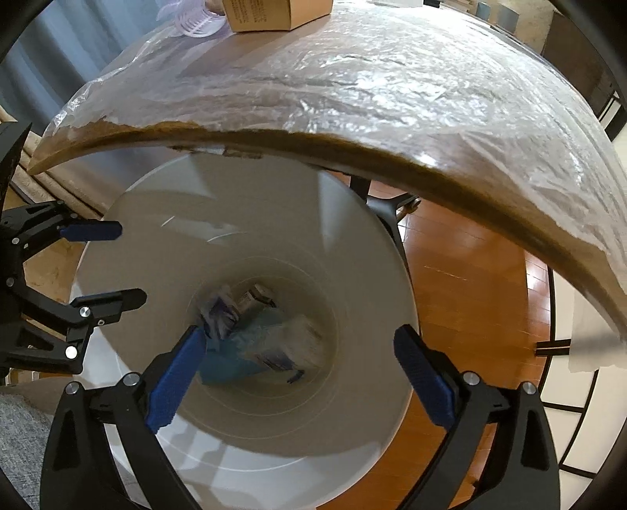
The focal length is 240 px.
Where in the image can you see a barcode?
(285, 341)

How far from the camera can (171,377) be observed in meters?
0.071

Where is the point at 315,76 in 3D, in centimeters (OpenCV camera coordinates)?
(0.5, -7.0, 7.1)

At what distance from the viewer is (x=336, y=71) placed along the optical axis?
71 mm

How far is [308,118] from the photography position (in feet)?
0.210

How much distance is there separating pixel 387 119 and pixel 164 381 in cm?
11.1

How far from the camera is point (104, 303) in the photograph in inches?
3.77

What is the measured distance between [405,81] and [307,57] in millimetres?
44

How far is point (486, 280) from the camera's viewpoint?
81.7 cm

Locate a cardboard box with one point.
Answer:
[274,12]

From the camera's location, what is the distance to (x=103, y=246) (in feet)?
0.427

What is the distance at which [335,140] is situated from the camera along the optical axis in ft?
0.200

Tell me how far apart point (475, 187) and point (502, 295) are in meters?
1.113

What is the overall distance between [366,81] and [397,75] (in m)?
0.016

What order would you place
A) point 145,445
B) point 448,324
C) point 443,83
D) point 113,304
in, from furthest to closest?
point 448,324 → point 113,304 → point 443,83 → point 145,445

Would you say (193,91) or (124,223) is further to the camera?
(124,223)

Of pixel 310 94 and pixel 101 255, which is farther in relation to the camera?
pixel 101 255

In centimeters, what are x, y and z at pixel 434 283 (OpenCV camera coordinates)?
(51.6, 7.0, 85.0)

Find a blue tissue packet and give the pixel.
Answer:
(220, 309)

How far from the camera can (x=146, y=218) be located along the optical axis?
0.533 ft

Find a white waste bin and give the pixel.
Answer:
[255, 219]
